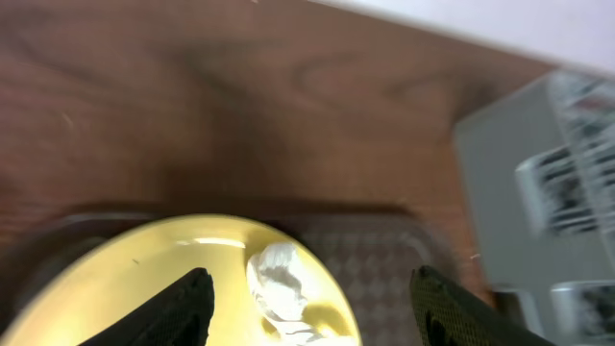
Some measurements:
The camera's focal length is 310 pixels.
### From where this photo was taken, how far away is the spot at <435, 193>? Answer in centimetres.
29.2 cm, roughly.

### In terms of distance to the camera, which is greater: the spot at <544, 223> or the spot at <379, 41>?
The farther one is the spot at <379, 41>.

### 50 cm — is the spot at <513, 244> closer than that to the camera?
Yep

